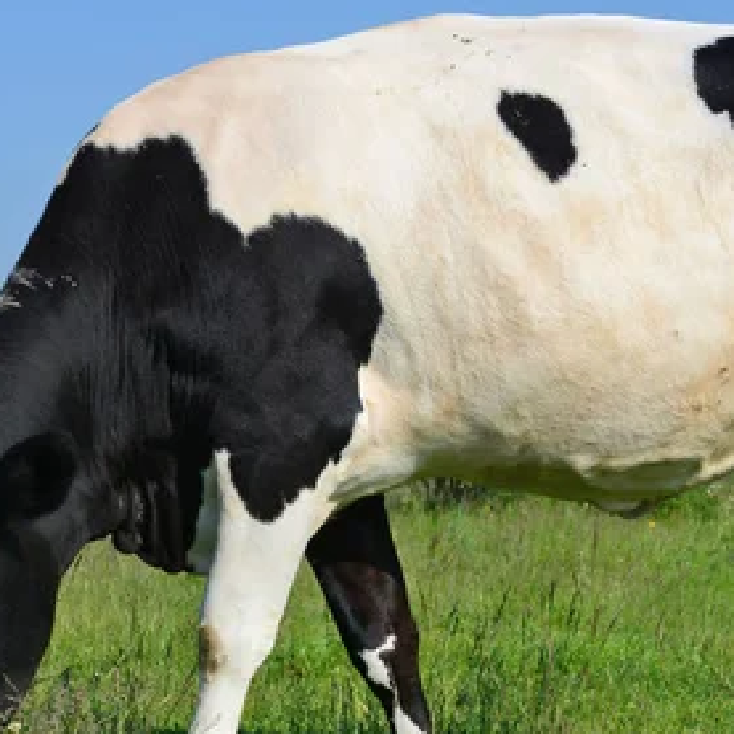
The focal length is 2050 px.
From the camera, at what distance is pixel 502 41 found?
7312 mm

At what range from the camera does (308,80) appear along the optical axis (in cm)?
721

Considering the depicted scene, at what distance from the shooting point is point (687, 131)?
23.0 ft

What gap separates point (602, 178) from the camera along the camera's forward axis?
6887 mm

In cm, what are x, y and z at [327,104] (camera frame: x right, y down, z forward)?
(-14, -91, 712)

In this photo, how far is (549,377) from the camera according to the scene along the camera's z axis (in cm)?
685

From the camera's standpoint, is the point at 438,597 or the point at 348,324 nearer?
the point at 348,324

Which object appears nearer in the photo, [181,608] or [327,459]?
[327,459]

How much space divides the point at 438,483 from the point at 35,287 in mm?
10297

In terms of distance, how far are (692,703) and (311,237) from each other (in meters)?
3.19

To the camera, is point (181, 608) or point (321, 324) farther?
point (181, 608)

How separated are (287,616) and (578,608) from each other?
1.53 m

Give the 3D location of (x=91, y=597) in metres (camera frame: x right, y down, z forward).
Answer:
(-1.50, 1.25, 11.32)

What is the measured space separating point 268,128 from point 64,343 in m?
1.04

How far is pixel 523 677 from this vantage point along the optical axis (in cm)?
919

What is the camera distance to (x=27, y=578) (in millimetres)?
7000

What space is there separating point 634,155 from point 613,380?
771mm

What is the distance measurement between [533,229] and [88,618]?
4.57 metres

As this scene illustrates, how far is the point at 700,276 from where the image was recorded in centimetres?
685

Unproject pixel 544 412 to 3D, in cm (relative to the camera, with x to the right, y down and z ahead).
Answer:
(60, 15, 691)

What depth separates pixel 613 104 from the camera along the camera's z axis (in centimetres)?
703
